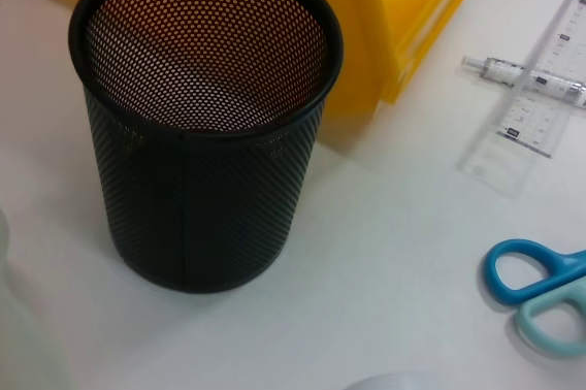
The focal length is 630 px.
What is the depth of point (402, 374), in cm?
24.3
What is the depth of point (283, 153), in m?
0.193
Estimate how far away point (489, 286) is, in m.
0.266
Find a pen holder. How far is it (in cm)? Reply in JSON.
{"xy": [203, 132], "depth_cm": 17.1}
